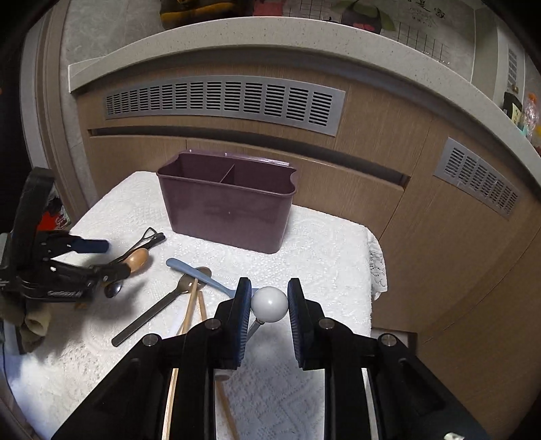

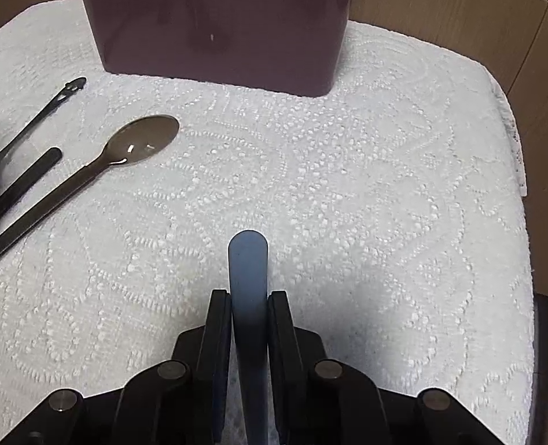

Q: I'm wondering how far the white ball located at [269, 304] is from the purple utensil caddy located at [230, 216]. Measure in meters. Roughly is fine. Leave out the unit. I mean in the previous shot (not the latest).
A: 0.17
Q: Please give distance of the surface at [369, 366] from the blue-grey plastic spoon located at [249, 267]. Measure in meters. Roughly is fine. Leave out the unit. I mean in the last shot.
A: 0.07
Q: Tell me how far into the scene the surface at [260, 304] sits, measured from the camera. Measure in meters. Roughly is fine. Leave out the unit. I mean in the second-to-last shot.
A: 0.11
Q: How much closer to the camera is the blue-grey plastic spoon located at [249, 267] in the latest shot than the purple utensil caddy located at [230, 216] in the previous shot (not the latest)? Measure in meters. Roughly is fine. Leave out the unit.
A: 0.14
